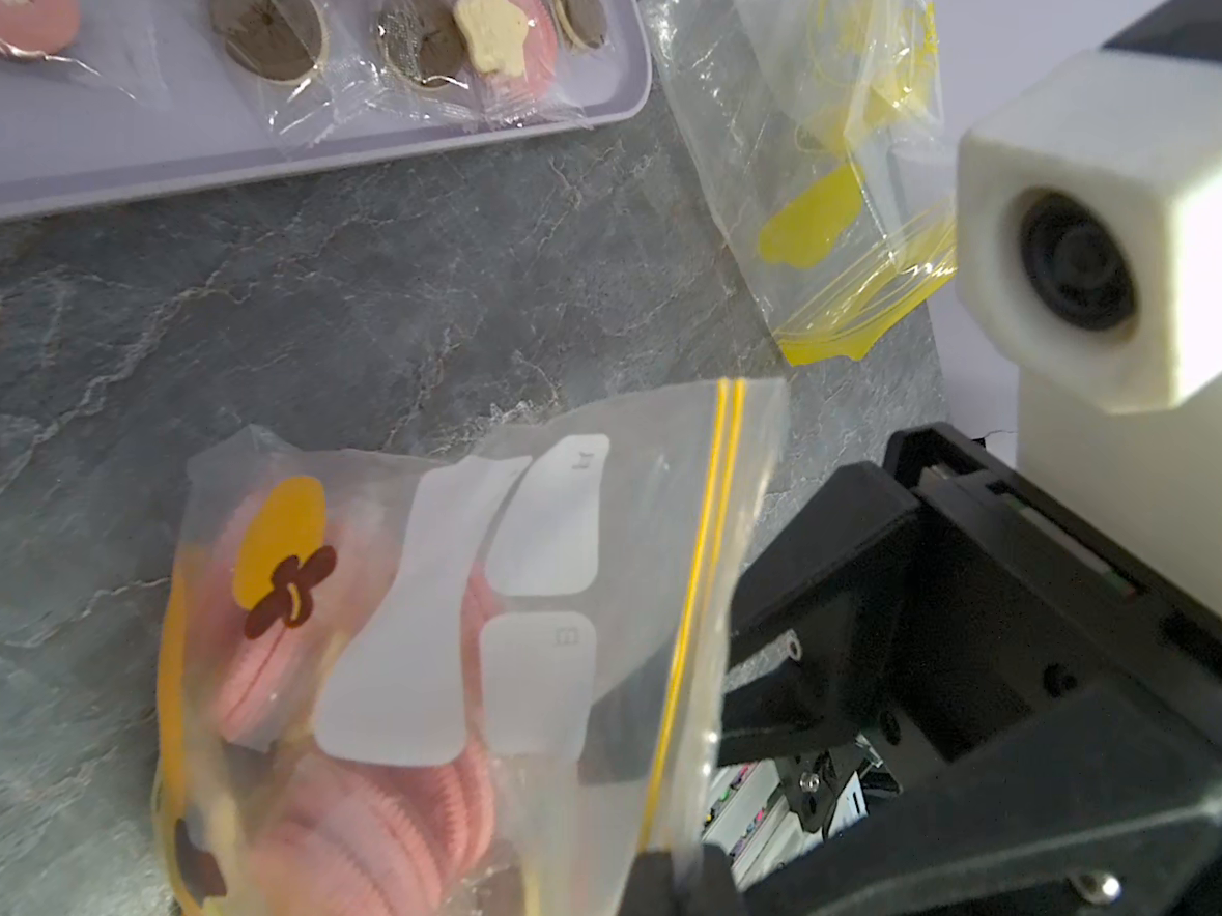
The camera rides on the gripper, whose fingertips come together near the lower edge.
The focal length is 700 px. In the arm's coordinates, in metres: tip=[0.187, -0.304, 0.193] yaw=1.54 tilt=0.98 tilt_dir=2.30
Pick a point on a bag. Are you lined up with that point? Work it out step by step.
Bag: at (789, 22)
Where the gripper would land if it went straight down: (238, 732)
Gap right in the image ≈ 0.185 m
Gap up in the image ≈ 0.290 m
Image right, in the arm's axes = (cos(yaw), sin(yaw)) = (cos(1.54), sin(1.54)) = (0.031, 1.000)
Image up, in the arm's axes = (-sin(yaw), cos(yaw)) = (-1.000, 0.031)
Move = gap right × image right + gap up × image up = 0.185 × (0.031, 1.000) + 0.290 × (-1.000, 0.031) = (-0.284, 0.194) m
New position = tip + move = (0.187, -0.304) + (-0.284, 0.194) = (-0.097, -0.110) m
Length of the move = √((-0.284)² + 0.194²) = 0.344 m
Lined up (within 0.02 m)? 0.344 ≥ 0.02, so no
